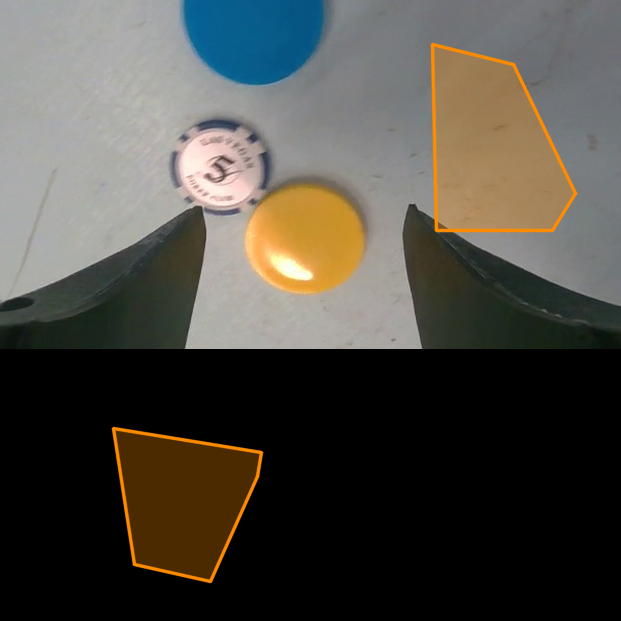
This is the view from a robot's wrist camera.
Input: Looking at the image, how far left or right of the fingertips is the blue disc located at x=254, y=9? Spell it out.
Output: Seventeen millimetres to the left
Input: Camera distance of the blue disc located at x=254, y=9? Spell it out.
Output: One hundred fifty-six millimetres
